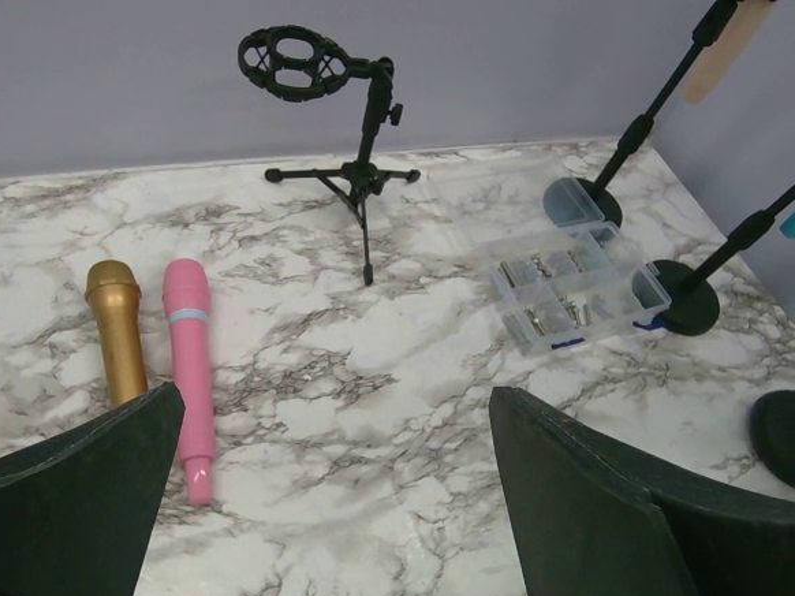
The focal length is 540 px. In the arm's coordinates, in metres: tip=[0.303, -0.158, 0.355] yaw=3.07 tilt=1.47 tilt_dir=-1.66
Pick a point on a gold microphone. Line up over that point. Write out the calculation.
Gold microphone: pixel (114, 293)
Where the gripper would land: (273, 593)
Gap right in the picture ~ -0.171 m
Gap up in the picture ~ 0.238 m
Picture right, in the arm's axes = (cos(yaw), sin(yaw)) = (cos(3.07), sin(3.07)) = (-0.997, 0.072)
Picture up, in the arm's axes = (-sin(yaw), cos(yaw)) = (-0.072, -0.997)
Move = gap right * picture right + gap up * picture up = -0.171 * (-0.997, 0.072) + 0.238 * (-0.072, -0.997) = (0.153, -0.250) m
New position = tip + move = (0.303, -0.158) + (0.153, -0.250) = (0.456, -0.408) m
Length of the move = sqrt(0.153**2 + (-0.250)**2) = 0.293 m
Lined up before the move (within 0.02 m)? 0.293 >= 0.02, so no
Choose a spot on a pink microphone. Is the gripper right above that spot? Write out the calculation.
Pink microphone: pixel (186, 286)
Where the gripper would land: (273, 593)
Gap right in the picture ~ -0.109 m
Gap up in the picture ~ 0.255 m
Picture right, in the arm's axes = (cos(yaw), sin(yaw)) = (cos(3.07), sin(3.07)) = (-0.997, 0.072)
Picture up, in the arm's axes = (-sin(yaw), cos(yaw)) = (-0.072, -0.997)
Move = gap right * picture right + gap up * picture up = -0.109 * (-0.997, 0.072) + 0.255 * (-0.072, -0.997) = (0.090, -0.262) m
New position = tip + move = (0.303, -0.158) + (0.090, -0.262) = (0.393, -0.420) m
Length of the move = sqrt(0.090**2 + (-0.262)**2) = 0.277 m
Lined up (within 0.02 m)? 0.277 >= 0.02, so no
